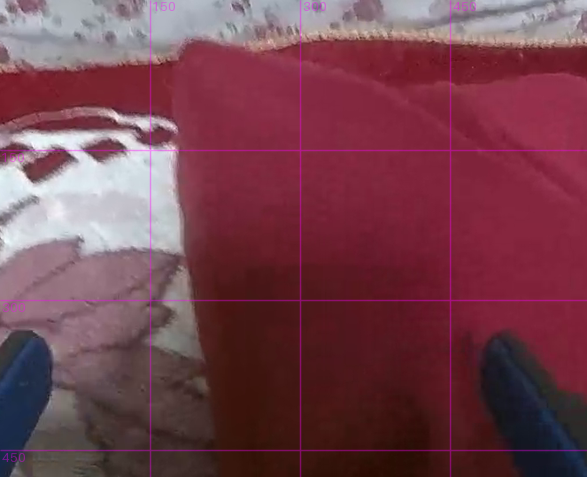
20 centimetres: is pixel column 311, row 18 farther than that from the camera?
yes
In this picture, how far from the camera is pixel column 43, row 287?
21.0 centimetres
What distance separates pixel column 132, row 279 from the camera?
21.8 centimetres
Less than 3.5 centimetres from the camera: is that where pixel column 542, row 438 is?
no
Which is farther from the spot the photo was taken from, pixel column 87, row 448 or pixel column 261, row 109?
pixel column 261, row 109
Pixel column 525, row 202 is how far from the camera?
17.7 centimetres
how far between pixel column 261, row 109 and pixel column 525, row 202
10.3 centimetres
